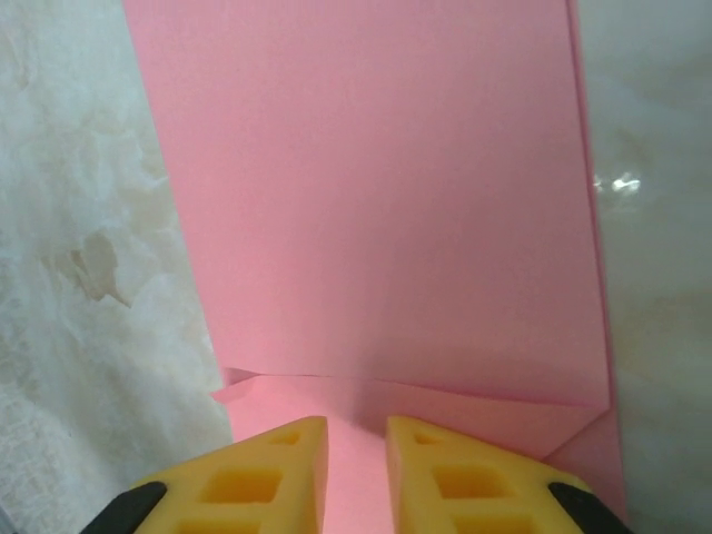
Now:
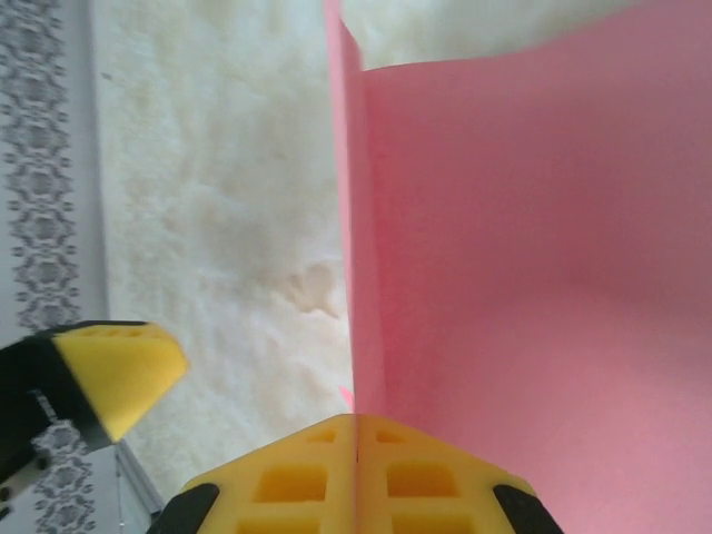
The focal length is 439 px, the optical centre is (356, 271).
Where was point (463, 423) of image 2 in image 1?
hidden
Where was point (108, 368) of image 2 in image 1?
out of view
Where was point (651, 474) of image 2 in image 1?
hidden
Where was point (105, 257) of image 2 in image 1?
out of view
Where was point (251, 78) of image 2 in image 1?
out of view
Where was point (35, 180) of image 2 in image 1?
out of view
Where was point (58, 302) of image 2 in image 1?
out of view
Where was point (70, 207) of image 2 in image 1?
out of view
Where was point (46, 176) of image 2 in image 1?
out of view
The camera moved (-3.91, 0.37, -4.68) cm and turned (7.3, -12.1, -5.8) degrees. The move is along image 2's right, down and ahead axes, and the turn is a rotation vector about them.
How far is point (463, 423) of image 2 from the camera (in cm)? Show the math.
Match in image 1: hidden, so can't triangulate
Depth by eye ≈ 15.9 cm
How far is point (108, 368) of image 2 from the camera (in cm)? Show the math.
Match in image 1: out of view, so can't triangulate
Depth by eye ≈ 19.1 cm
